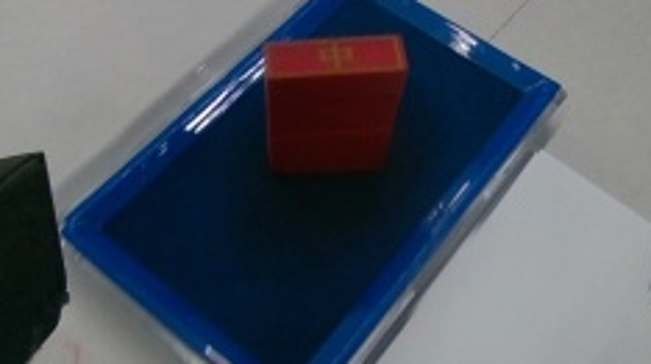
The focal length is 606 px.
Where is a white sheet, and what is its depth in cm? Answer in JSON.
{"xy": [588, 357], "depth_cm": 16.5}
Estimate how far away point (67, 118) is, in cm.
19.4
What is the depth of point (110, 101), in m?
0.20
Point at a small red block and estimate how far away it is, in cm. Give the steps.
Location: (335, 104)
Endpoints: (268, 108), (399, 102)
Apparent size = sqrt((399 - 268)^2 + (108 - 102)^2) = 131 px
Real size: about 3.1 cm
Distance = focal length * real size / apparent size = 606 * 3.1 / 131 = 14.3 cm
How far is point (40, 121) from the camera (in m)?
0.19
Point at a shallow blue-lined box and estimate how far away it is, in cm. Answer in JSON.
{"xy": [284, 259], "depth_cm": 16.1}
